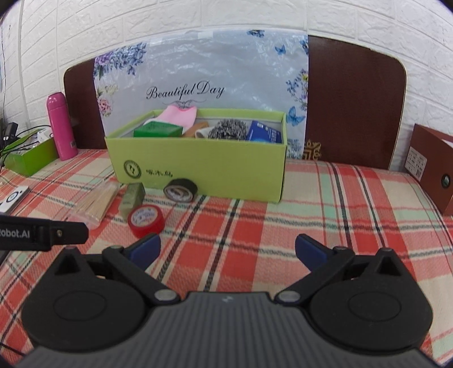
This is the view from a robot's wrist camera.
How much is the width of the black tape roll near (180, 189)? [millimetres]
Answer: about 34 millimetres
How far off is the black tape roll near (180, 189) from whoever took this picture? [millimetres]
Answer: about 293 millimetres
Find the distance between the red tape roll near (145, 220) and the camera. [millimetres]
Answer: about 243 millimetres
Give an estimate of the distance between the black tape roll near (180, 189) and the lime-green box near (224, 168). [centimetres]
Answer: about 7.1 centimetres
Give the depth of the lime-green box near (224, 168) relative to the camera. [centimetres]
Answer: about 27.4 centimetres
